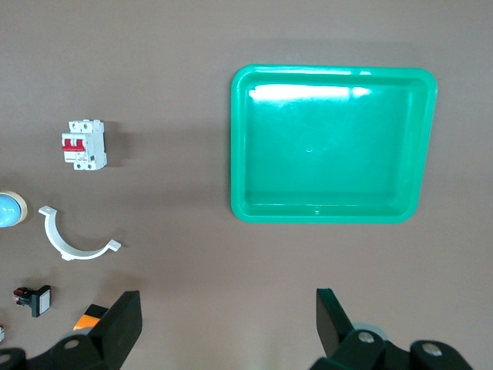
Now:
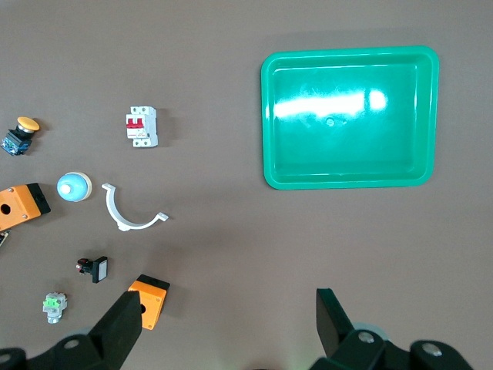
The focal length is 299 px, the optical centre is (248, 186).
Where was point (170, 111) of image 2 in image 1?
[121, 125]
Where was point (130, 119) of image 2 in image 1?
[68, 140]
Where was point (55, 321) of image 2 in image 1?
out of view
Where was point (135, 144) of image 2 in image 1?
[76, 167]
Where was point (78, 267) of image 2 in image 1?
[15, 298]
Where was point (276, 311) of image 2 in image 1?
[241, 341]
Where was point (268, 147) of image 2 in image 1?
[237, 175]
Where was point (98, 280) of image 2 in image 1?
[39, 314]
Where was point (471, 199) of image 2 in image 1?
[451, 235]
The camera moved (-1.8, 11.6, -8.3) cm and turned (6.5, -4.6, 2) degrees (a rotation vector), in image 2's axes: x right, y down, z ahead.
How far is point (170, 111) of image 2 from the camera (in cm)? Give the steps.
In image 1: (121, 125)
Lens distortion: small
With the camera's turn undone = (121, 125) rotated by (-6.5, 4.6, -2) degrees = (149, 165)
Disparity in y = 165 - 111 = 54 px
Pixels from centre = 165 - 186 = -21 px
Depth = (focal length * move down - pixels from centre * move ahead) / disparity = (299 * 11.6 - (-21) * (-8.3)) / 54 = (3468.4 - 174.3) / 54 = 3294.1 / 54 = 61.0 cm
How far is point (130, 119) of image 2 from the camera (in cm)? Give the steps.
In image 1: (68, 140)
Lens distortion: small
With the camera's turn undone = (68, 140) rotated by (-6.5, 4.6, -2) degrees = (100, 181)
Disparity in y = 181 - 119 = 62 px
Pixels from centre = 181 - 186 = -5 px
Depth = (focal length * move down - pixels from centre * move ahead) / disparity = (299 * 11.6 - (-5) * (-8.3)) / 62 = (3468.4 - 41.5) / 62 = 3426.9 / 62 = 55.3 cm
